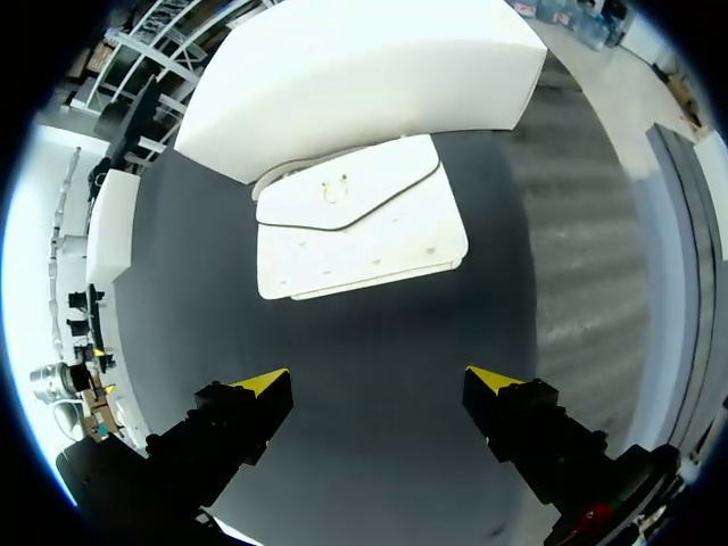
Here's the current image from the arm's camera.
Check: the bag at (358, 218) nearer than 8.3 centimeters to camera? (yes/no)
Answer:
no
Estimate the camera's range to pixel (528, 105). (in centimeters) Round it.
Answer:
21 centimeters
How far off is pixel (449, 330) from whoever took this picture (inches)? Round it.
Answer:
9 inches
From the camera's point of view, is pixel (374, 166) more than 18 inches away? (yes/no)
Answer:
no
